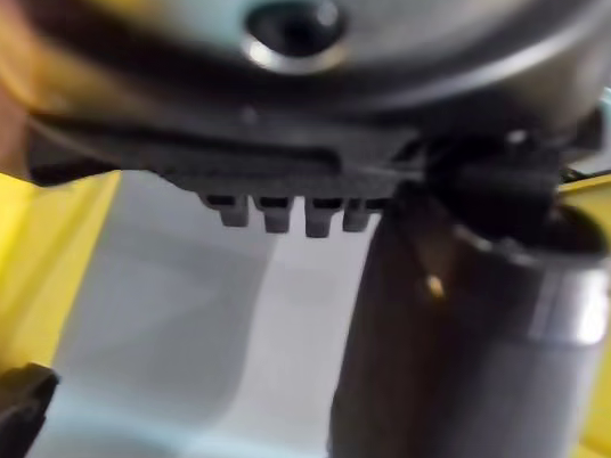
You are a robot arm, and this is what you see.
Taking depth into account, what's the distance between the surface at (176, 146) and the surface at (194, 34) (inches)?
0.8 inches.
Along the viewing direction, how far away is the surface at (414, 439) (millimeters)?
45 millimeters.
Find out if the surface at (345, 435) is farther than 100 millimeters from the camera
No.
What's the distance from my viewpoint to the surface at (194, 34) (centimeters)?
4.1 centimeters.
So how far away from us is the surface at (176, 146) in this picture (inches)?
2.3 inches.
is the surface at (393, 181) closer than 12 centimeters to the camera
Yes.
